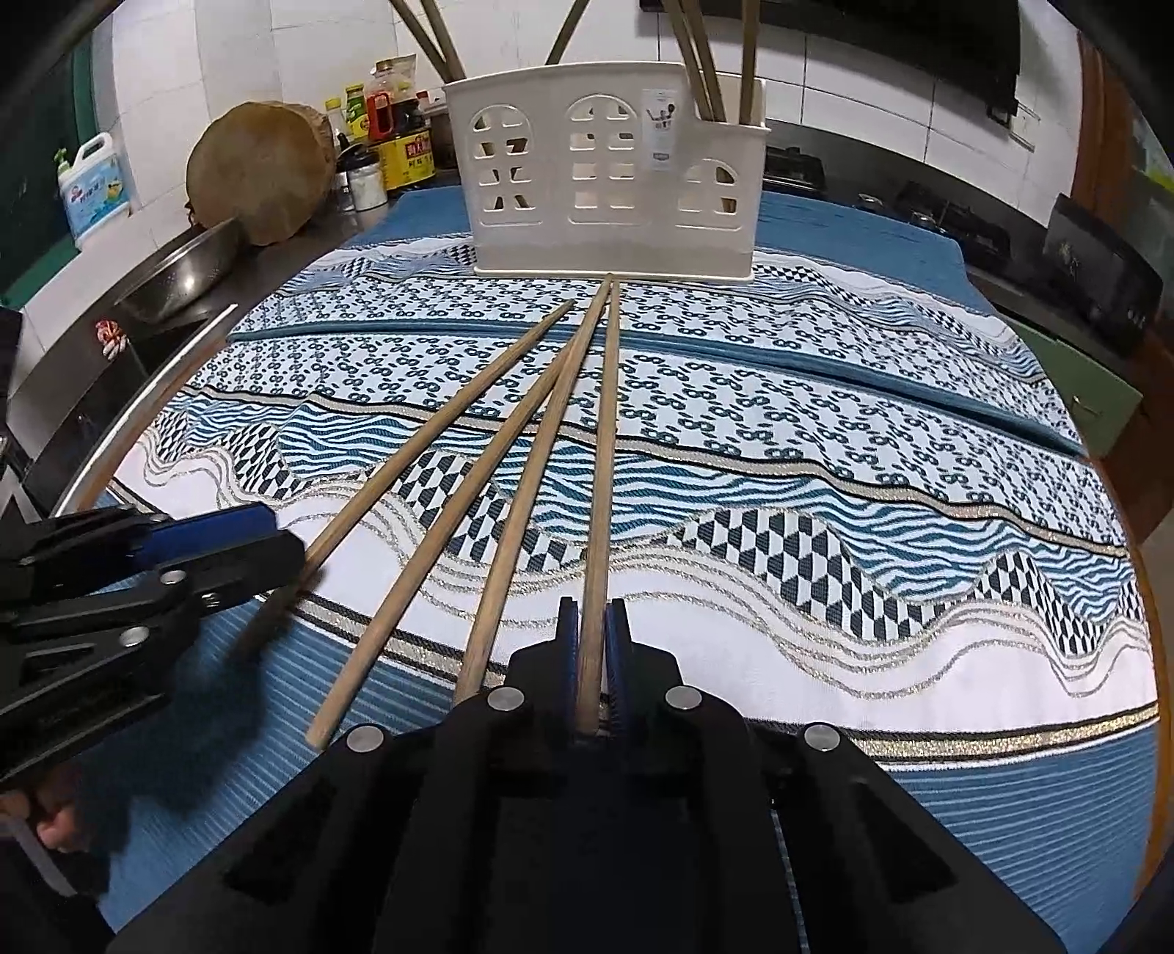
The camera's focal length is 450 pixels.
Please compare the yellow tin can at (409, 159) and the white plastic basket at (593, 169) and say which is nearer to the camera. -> the white plastic basket
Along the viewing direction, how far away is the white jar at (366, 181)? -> approximately 567 mm
